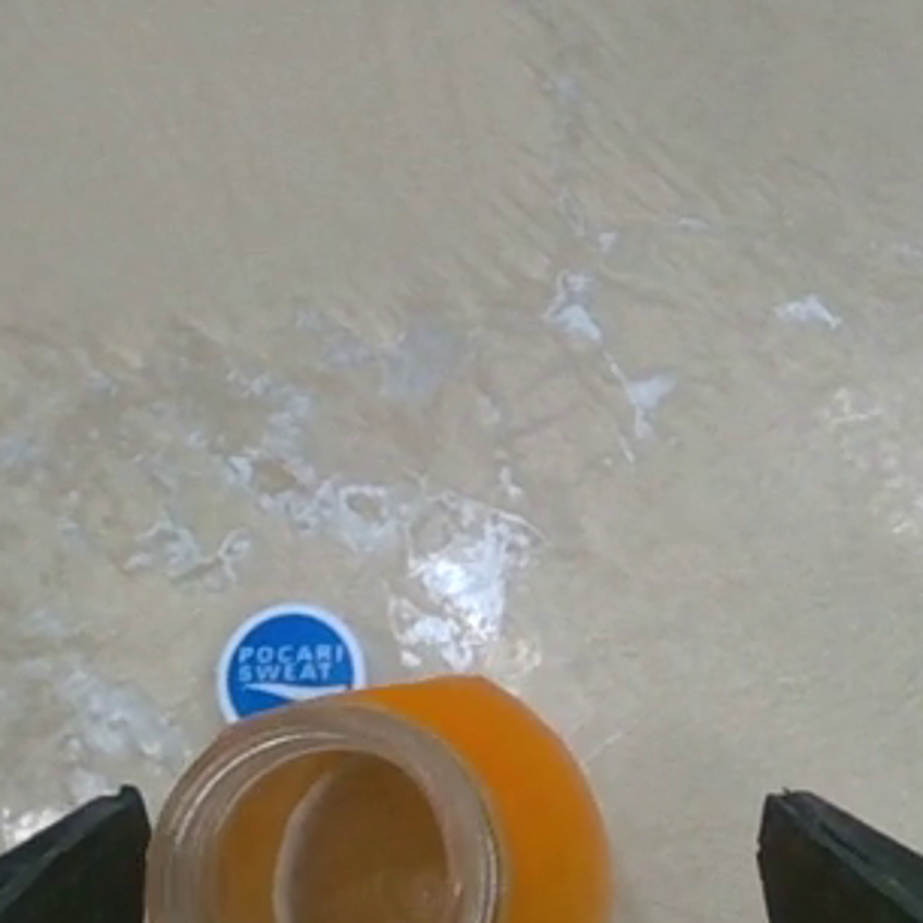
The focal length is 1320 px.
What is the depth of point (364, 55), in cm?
30.5
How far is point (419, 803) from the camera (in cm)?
15.3
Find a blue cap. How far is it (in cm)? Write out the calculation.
Position in the image: (292, 667)
Endpoints: (218, 672), (353, 637)
Apparent size = sqrt((353 - 218)**2 + (672 - 637)**2) = 139 px
True size ~ 2.7 cm
Distance = focal length * true size / apparent size = 1320 * 2.7 / 139 = 25.6 cm
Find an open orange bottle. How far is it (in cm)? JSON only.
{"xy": [410, 906], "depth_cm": 14.6}
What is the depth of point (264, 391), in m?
0.283
